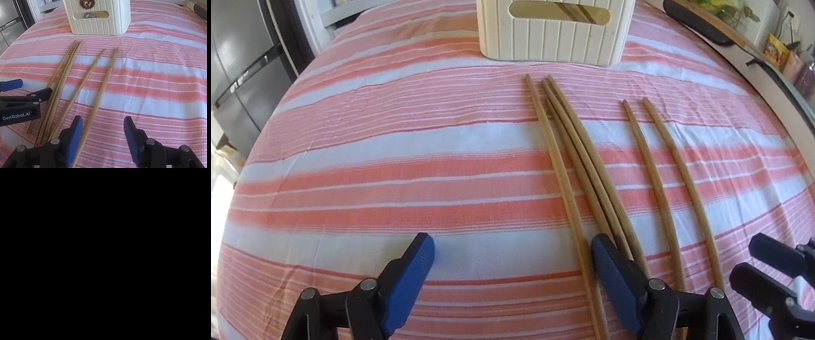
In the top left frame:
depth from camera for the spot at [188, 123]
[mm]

124 millimetres

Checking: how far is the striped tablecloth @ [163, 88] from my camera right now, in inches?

6.6 inches

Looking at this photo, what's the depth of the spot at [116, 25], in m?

0.260 metres

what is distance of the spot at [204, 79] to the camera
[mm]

162 millimetres

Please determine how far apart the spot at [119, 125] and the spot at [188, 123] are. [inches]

3.8 inches

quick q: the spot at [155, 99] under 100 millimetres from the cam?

No

